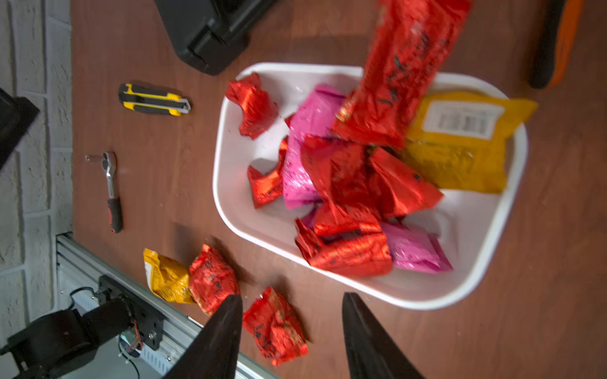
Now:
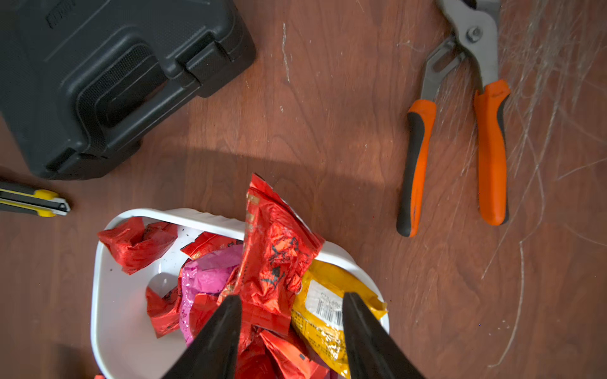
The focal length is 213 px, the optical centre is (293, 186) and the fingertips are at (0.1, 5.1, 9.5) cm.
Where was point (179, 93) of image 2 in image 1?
out of view
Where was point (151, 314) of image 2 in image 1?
[255, 183]
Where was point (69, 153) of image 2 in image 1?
[204, 32]
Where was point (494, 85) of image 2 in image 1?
out of view
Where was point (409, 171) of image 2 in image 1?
[556, 7]
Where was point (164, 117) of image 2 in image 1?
[272, 3]
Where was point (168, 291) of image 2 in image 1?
[267, 169]
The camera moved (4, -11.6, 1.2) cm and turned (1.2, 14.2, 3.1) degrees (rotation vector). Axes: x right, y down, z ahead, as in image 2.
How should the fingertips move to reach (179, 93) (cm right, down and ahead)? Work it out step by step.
In image 1: out of view, so can't triangulate
Estimated depth ~ 18.9 cm
Right of the camera ~ -10.1 cm
Down from the camera ~ -7.7 cm
From the fingertips = (right, down, depth) - fingertips = (-10.1, -7.7, 18.9) - (0.1, 5.1, 9.5) = (-10.2, -12.8, 9.4) cm
Would the fingertips close on that exact spot? no
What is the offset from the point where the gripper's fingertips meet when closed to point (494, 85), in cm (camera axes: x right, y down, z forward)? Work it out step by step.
In image 1: out of view, so can't triangulate
Estimated depth ~ 17.2 cm
Right of the camera ~ 16.3 cm
Down from the camera ~ -7.6 cm
From the fingertips = (right, down, depth) - fingertips = (16.3, -7.6, 17.2) - (0.1, 5.1, 9.5) = (16.2, -12.7, 7.7) cm
Would the fingertips close on that exact spot? no
